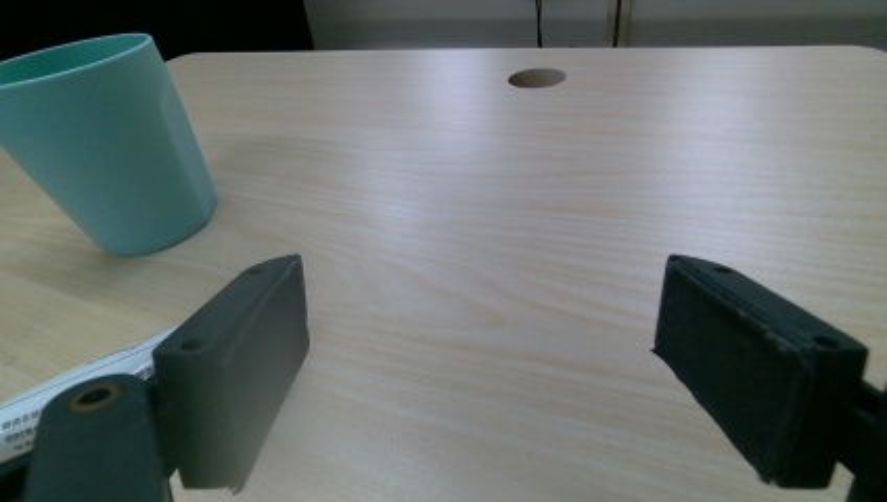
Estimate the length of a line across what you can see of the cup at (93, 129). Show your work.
Real size ≈ 12.7 cm
Endpoints: (62, 47), (141, 254)
Size in pixels = √((141 - 62)² + (254 - 47)²) = 222 px
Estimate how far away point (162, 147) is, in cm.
23.9
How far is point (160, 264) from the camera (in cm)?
24.7
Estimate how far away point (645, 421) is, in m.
0.146
